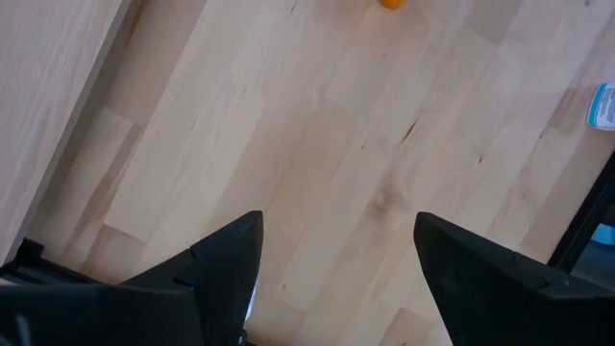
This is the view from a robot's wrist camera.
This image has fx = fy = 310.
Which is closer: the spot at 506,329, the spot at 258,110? The spot at 506,329
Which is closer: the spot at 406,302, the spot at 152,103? The spot at 152,103
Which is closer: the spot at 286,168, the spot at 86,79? The spot at 86,79
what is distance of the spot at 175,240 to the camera 31.8 centimeters
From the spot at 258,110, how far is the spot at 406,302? 27.3 centimeters
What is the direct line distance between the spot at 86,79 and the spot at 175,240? 16.6 centimeters
